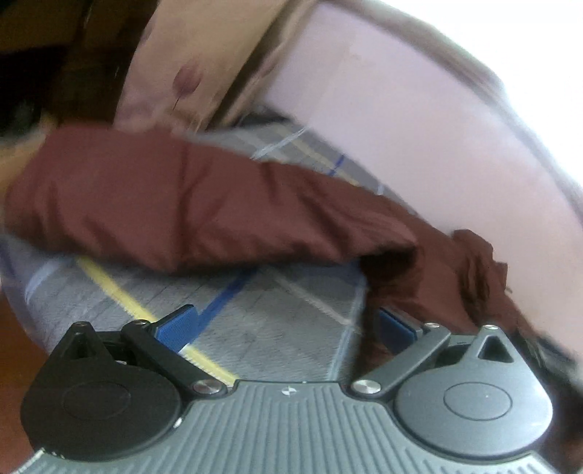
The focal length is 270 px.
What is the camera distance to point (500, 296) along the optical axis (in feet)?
1.412

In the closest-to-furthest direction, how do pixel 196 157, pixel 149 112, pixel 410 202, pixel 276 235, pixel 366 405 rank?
pixel 366 405
pixel 276 235
pixel 196 157
pixel 149 112
pixel 410 202

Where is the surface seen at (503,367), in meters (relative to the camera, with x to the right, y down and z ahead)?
(0.063, 0.036, 0.057)

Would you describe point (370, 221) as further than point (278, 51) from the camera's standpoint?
No

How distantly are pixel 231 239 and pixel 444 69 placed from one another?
59.6 centimetres

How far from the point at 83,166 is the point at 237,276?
162 millimetres

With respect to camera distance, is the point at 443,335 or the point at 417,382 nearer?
the point at 417,382

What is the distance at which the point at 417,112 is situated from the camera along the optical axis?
0.517 meters

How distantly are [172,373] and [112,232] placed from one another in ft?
0.446

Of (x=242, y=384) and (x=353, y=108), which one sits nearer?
(x=242, y=384)

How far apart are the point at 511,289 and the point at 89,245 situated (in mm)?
866

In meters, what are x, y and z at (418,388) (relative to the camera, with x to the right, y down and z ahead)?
(0.032, 0.036, 0.058)

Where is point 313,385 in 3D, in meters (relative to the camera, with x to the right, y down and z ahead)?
(0.006, 0.035, 0.063)

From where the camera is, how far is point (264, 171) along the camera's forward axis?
0.303 meters

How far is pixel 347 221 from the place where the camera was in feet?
0.833

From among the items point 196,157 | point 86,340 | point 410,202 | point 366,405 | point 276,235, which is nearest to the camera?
point 366,405

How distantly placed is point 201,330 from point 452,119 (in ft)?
2.050

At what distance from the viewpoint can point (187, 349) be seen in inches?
6.26

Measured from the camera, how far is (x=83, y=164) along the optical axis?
171 millimetres

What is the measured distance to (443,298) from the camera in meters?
0.293

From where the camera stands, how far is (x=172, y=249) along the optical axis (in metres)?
0.183

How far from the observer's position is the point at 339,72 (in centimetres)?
54.2

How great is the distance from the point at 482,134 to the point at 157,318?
67.4 cm
